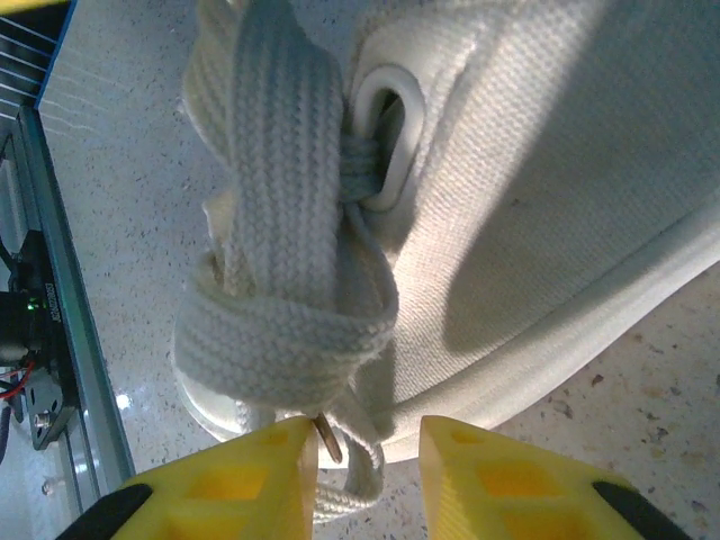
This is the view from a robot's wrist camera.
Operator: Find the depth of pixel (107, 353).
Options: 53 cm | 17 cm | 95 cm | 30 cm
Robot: 30 cm
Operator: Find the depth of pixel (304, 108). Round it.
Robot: 6 cm
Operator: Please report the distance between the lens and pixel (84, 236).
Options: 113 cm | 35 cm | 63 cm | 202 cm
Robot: 35 cm
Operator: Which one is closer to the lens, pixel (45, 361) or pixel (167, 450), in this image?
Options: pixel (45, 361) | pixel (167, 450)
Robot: pixel (167, 450)
